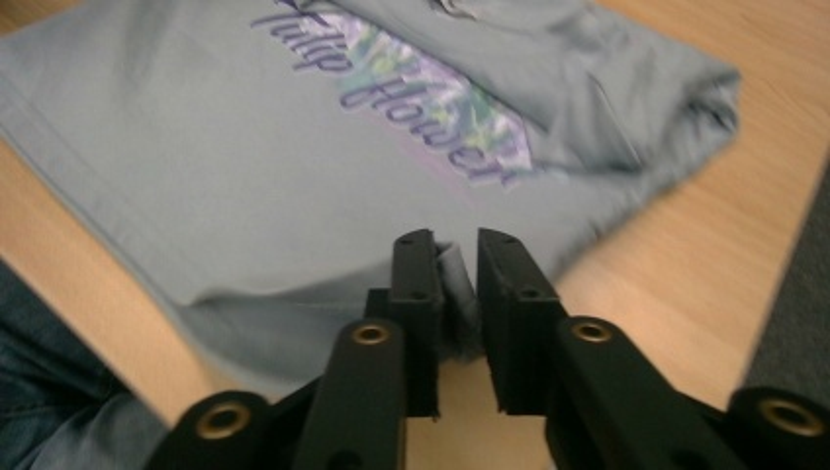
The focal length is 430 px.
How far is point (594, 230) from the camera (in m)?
0.211
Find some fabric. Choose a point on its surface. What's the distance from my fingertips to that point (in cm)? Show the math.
Where the fingertips would meet: pixel (447, 259), depth ≈ 11.2 cm
Fabric: pixel (249, 134), depth ≈ 22.8 cm
Forward = object depth − fingertip depth = 22.8 − 11.2 = 11.6 cm
Right of the fingertips ≈ -9.7 cm
Down from the fingertips ≈ -6.1 cm
Total distance = √(forward² + right² + down²) = √(11.6² + (-9.7)² + (-6.1)²) = 16.3 cm
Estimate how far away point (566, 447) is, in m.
0.067
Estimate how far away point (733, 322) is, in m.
0.196
